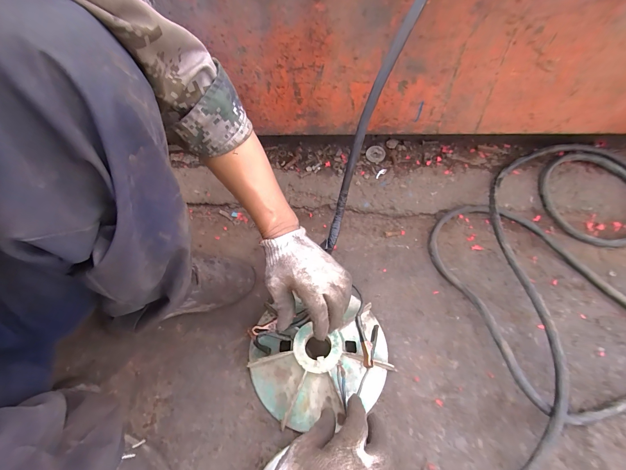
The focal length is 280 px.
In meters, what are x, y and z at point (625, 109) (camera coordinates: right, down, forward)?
(0.491, -0.196, 0.435)

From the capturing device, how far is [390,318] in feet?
1.680

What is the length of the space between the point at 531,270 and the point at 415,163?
31.3cm

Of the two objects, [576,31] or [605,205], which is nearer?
[576,31]

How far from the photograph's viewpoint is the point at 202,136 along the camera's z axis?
1.117 feet

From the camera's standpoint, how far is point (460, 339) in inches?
19.46

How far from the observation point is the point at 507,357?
0.422 metres

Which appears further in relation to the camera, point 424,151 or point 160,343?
point 424,151

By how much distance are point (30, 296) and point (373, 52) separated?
1.650 ft

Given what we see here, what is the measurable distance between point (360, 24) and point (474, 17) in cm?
14.2

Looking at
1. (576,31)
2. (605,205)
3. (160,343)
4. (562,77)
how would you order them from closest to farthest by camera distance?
(576,31) < (562,77) < (160,343) < (605,205)

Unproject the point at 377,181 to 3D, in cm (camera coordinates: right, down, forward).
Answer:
(14.3, -11.8, 61.3)

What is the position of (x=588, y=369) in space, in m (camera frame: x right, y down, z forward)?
(0.456, 0.223, 0.459)

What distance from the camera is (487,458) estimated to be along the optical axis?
40.7cm

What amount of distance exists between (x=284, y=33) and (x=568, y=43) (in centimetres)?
37.9

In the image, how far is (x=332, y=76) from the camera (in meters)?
0.432

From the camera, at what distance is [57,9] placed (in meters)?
0.175

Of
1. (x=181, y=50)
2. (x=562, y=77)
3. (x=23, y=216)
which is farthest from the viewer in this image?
(x=562, y=77)

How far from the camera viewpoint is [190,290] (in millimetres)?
491

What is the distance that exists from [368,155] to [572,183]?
43.2cm

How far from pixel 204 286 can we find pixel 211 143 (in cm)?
27.0

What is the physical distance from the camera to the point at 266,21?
0.376 metres

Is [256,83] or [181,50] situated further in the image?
[256,83]
